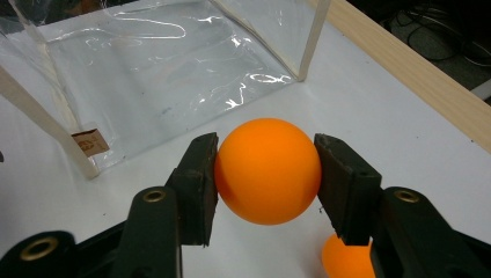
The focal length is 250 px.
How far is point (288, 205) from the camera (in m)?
0.071
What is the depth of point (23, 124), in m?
0.249
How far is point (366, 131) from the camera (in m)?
0.267
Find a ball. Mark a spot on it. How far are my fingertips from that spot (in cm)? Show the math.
Where the fingertips would meet: pixel (265, 153), depth ≈ 11.2 cm
Ball: pixel (268, 169), depth ≈ 6.8 cm
Forward = object depth - fingertip depth = 6.8 - 11.2 = -4.4 cm
Right of the fingertips ≈ -0.3 cm
Down from the fingertips ≈ 0.2 cm
Straight-line distance = sqrt(forward^2 + right^2 + down^2) = sqrt((-4.4)^2 + (-0.3)^2 + 0.2^2) = 4.4 cm
